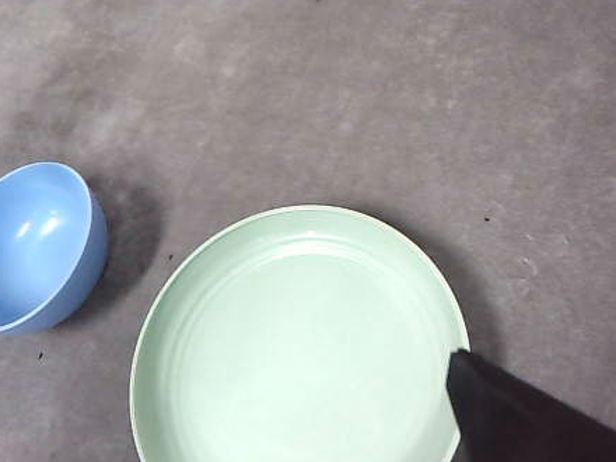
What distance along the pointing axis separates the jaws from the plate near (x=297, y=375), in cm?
21.0 centimeters or so.
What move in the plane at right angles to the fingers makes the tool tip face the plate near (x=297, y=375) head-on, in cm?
4.8 centimeters right and 15.0 centimeters down to line up with the plate near (x=297, y=375).
